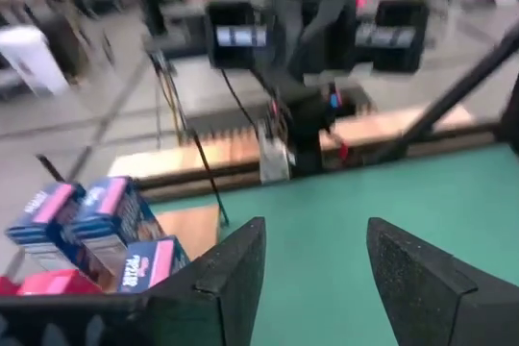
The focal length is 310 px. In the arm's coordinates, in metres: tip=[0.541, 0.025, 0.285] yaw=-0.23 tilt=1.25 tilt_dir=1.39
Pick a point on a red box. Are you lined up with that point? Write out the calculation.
Red box: at (67, 282)
Spot straight below the gripper: below the picture
Offset right in the picture ≈ -0.208 m
Offset up in the picture ≈ 0.067 m
Picture right, in the arm's axes = (cos(yaw), sin(yaw)) = (cos(-0.23), sin(-0.23)) = (0.974, -0.228)
Picture up, in the arm's axes = (-sin(yaw), cos(yaw)) = (0.228, 0.974)
Move = offset right * picture right + offset up * picture up = -0.208 * (0.974, -0.228) + 0.067 * (0.228, 0.974) = (-0.187, 0.113) m
New position = tip + move = (0.541, 0.025) + (-0.187, 0.113) = (0.354, 0.138) m
Length of the move = sqrt((-0.187)^2 + 0.113^2) = 0.218 m
Lined up (within 0.02 m)? 0.218 >= 0.02, so no
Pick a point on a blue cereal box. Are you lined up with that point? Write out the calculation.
Blue cereal box: at (114, 222)
Spot straight below the gripper: below the picture
Offset right in the picture ≈ -0.203 m
Offset up in the picture ≈ 0.137 m
Picture right, in the arm's axes = (cos(yaw), sin(yaw)) = (cos(-0.23), sin(-0.23)) = (0.974, -0.228)
Picture up, in the arm's axes = (-sin(yaw), cos(yaw)) = (0.228, 0.974)
Move = offset right * picture right + offset up * picture up = -0.203 * (0.974, -0.228) + 0.137 * (0.228, 0.974) = (-0.166, 0.180) m
New position = tip + move = (0.541, 0.025) + (-0.166, 0.180) = (0.375, 0.205) m
Length of the move = sqrt((-0.166)^2 + 0.180^2) = 0.245 m
Lined up (within 0.02 m)? 0.245 >= 0.02, so no
